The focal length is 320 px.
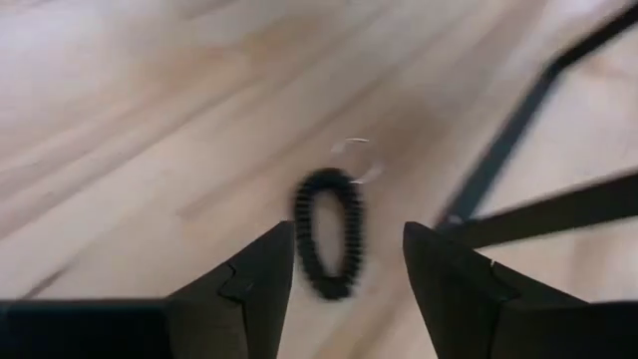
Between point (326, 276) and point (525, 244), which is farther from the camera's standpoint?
point (525, 244)

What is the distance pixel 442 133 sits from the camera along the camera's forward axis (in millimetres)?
199

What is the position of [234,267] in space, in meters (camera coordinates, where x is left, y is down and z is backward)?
(0.019, 0.019, -0.072)

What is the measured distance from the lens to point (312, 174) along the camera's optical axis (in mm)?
161

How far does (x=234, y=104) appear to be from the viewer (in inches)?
6.37

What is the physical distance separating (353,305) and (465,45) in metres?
0.205

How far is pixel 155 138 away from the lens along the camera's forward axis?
0.144m

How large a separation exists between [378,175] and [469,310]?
0.111 metres

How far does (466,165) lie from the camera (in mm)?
196

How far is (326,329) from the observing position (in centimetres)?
13.7

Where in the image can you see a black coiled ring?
[329, 231]

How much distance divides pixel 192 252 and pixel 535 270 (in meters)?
0.185

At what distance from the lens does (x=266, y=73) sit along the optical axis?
17.5 centimetres

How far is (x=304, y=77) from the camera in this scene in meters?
0.181

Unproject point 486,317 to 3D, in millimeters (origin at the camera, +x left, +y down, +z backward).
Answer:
(-32, 26, -62)

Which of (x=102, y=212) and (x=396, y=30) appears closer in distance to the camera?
(x=102, y=212)

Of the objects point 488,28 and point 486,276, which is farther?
point 488,28

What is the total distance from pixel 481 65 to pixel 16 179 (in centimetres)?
27.4
